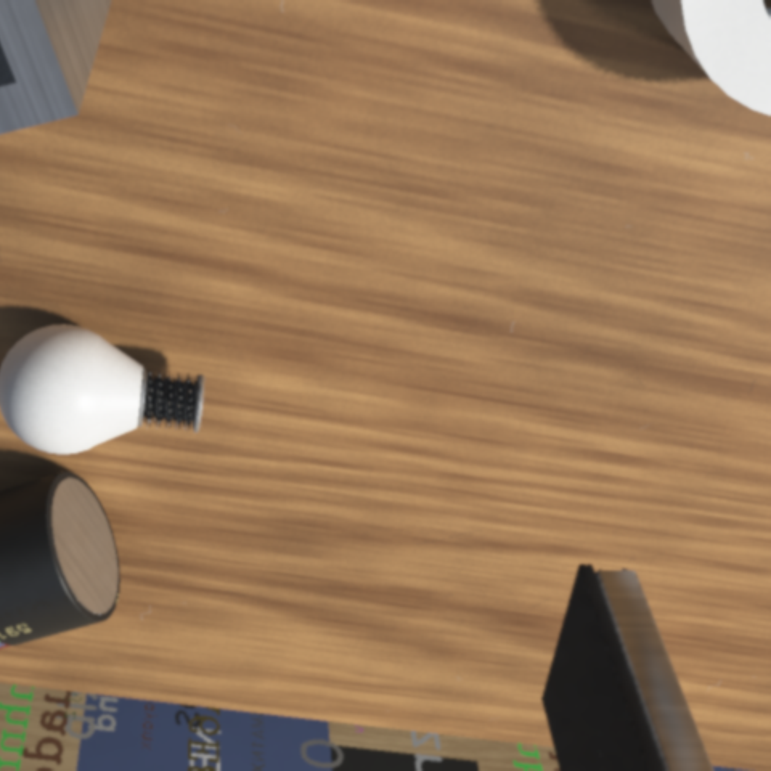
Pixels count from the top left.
Operator: How far am I from the bulb, measured at the fingertips (inches)?
Robot: 3.3 inches
Operator: How much left-right adjustment before the fingers are lined up with the point at [13, 453] (inches)?
Robot: left 2.1 inches
Operator: How far must I translate sideways so my jaws align with the point at [379, 68] (inches)?
Robot: right 0.8 inches
Operator: How far forward until the jaws are level with the point at [379, 68] (inches)?
Robot: 3.8 inches
